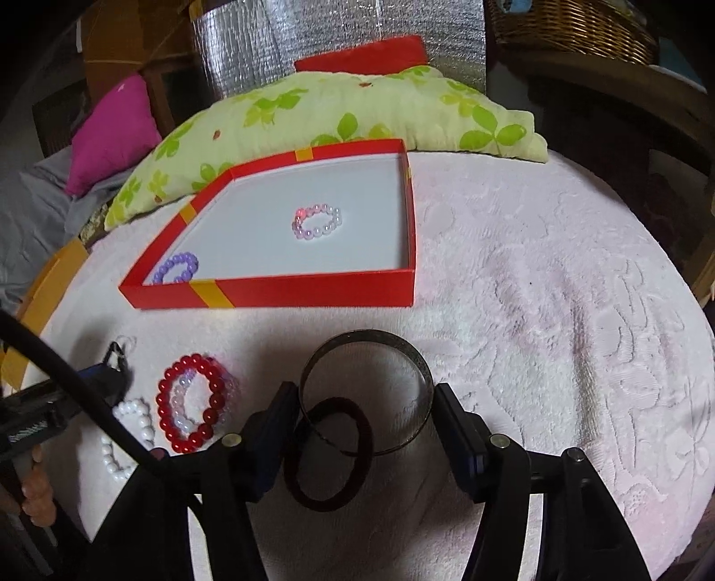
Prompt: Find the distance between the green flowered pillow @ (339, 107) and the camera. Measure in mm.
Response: 315mm

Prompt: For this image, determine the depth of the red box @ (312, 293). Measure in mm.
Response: 164mm

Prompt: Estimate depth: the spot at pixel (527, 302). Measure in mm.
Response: 163mm

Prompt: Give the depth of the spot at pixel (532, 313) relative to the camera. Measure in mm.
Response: 156mm

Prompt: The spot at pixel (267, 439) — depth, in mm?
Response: 81mm

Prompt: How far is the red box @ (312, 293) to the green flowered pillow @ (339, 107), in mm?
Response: 326mm

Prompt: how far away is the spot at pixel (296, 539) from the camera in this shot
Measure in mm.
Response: 93mm

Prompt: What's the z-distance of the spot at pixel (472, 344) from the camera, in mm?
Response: 147mm

